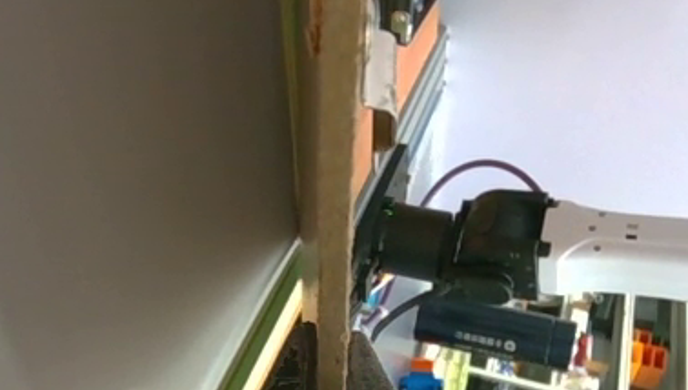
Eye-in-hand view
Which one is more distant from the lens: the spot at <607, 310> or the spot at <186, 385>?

spot at <607, 310>

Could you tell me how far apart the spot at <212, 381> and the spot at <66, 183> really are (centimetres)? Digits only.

16.8

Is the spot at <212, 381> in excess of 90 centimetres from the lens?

no

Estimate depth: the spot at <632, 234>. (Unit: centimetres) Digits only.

59.7

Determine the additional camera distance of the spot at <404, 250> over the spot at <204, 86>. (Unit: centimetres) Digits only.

34.5

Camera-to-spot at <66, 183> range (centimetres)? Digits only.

24.4

